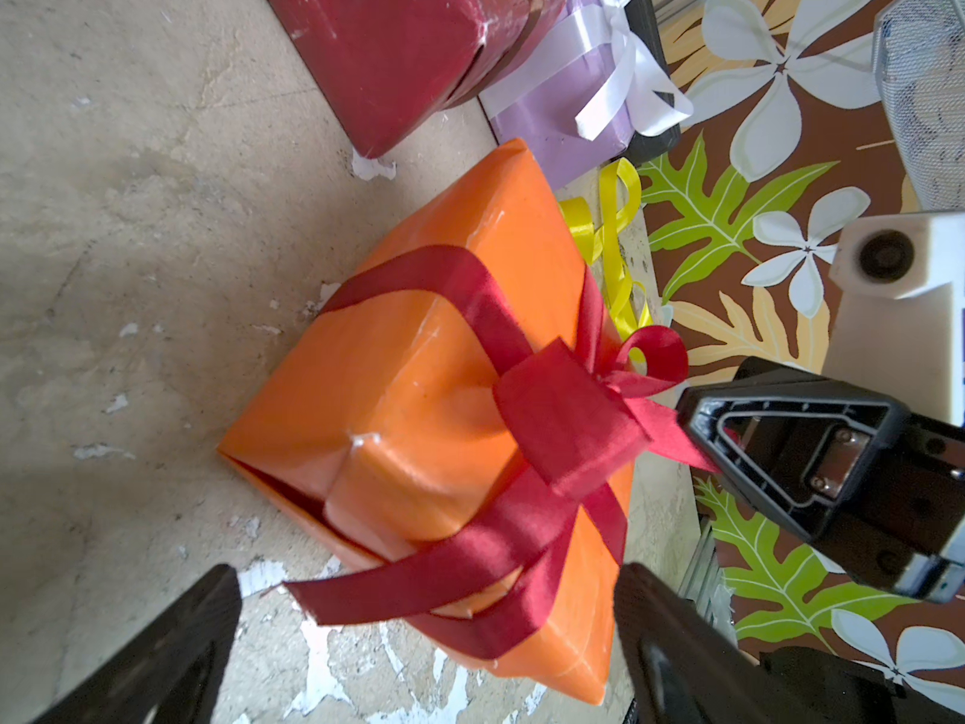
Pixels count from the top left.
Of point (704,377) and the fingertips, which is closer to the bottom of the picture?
The fingertips
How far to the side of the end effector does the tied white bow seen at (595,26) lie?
Right 9.7 cm
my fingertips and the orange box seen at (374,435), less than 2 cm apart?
Nope
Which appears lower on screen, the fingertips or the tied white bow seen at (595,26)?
The fingertips
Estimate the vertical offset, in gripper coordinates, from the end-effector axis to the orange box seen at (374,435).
Up 3.7 cm
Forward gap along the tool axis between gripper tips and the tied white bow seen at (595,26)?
23.9 cm
